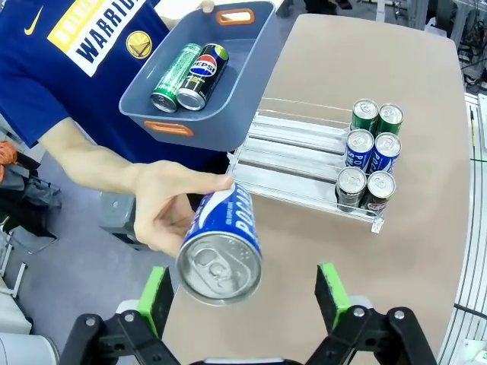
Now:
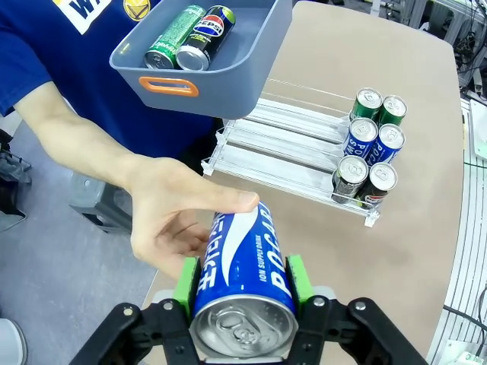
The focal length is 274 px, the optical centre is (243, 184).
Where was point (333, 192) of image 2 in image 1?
[337, 202]
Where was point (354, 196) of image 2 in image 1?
[358, 204]
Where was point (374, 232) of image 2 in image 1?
[381, 237]
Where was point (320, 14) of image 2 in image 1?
[321, 26]
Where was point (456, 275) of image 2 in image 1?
[470, 274]
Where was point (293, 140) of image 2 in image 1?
[299, 154]
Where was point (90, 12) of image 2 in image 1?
[95, 56]
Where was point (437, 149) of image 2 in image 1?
[442, 150]
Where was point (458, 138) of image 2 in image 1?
[463, 137]
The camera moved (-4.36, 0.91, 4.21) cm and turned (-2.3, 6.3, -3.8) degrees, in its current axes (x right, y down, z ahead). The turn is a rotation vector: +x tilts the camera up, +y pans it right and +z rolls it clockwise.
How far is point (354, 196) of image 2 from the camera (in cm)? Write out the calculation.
Same point in image 1: (358, 204)
Lens distortion: too large to triangulate
Depth by eye ≈ 50.1 cm
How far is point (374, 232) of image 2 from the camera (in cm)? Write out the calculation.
Same point in image 1: (381, 237)
Lens distortion: too large to triangulate
Depth by eye ≈ 50.9 cm
